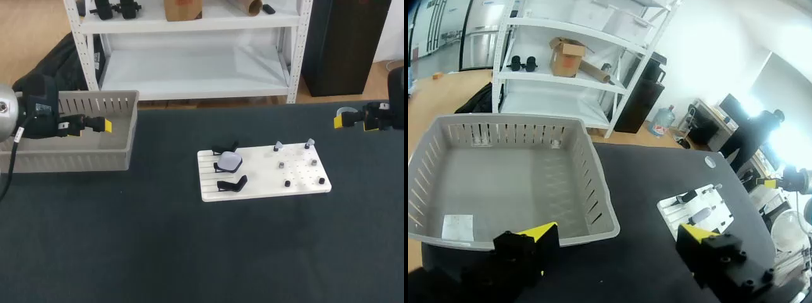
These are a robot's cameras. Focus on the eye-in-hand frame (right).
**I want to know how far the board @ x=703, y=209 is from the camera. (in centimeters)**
I'd say 30.6cm.

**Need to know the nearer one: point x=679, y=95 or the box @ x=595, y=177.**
The box @ x=595, y=177 sits closer.

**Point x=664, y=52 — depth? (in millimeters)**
Estimated at 1615mm.

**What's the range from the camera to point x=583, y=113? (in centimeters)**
Somewhere near 165.8cm.

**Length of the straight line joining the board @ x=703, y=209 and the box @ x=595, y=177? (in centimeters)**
About 25.3cm apart.

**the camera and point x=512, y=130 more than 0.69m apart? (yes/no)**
no

